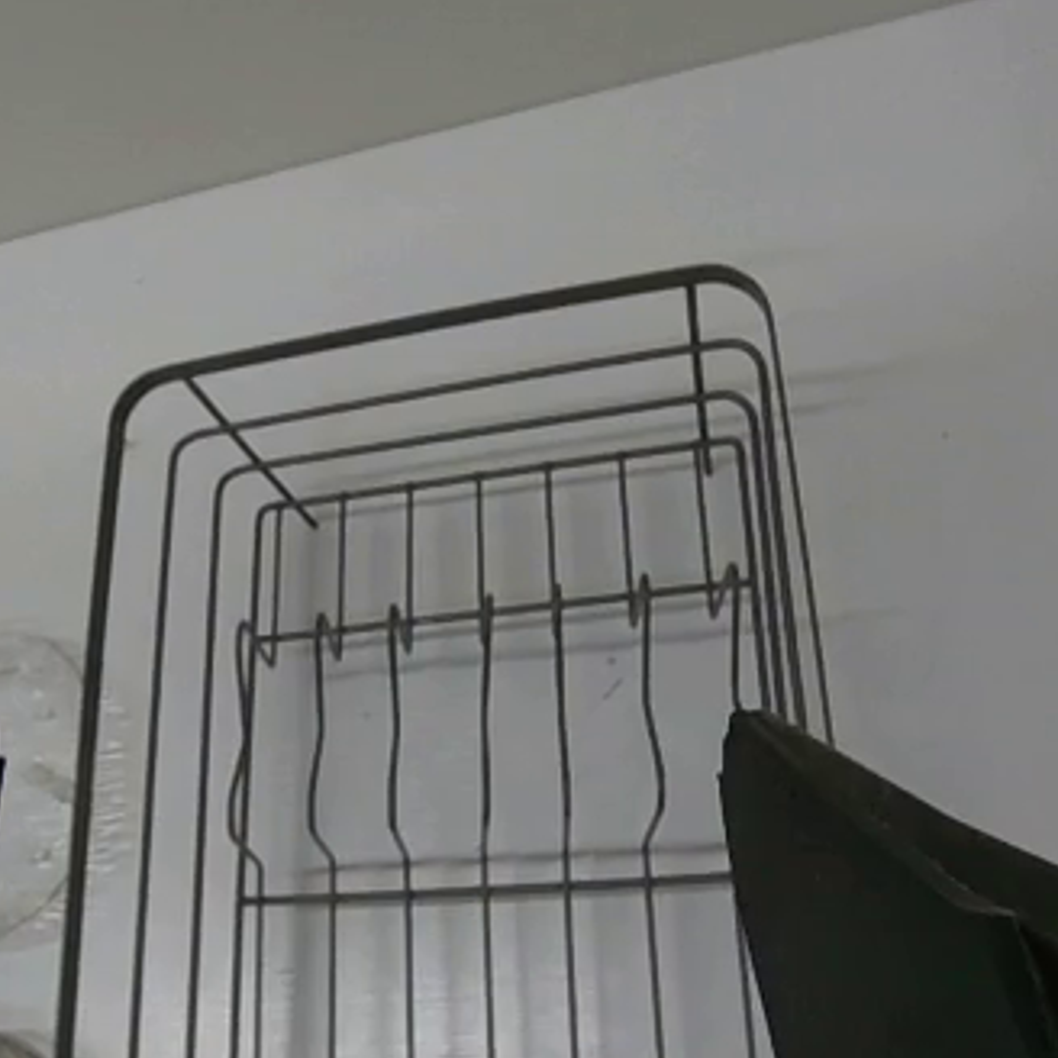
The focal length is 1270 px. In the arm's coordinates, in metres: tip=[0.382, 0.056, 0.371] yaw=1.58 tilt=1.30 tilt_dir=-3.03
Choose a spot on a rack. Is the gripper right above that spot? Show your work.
Rack: at (449, 575)
Going straight down, the gripper lands at: (727, 997)
Error right in the picture ≈ -0.099 m
Error up in the picture ≈ 0.174 m
Picture right, in the arm's axes = (cos(yaw), sin(yaw)) = (cos(1.58), sin(1.58)) = (-0.009, 1.000)
Picture up, in the arm's axes = (-sin(yaw), cos(yaw)) = (-1.000, -0.009)
Move = error right · picture right + error up · picture up = -0.099 · (-0.009, 1.000) + 0.174 · (-1.000, -0.009) = (-0.173, -0.101) m
Goal = tip + move = (0.382, 0.056) + (-0.173, -0.101) = (0.209, -0.045) m
Distance to move = √((-0.173)² + (-0.101)²) = 0.200 m
Lined up (within 0.02 m)? 0.200 ≥ 0.02, so no
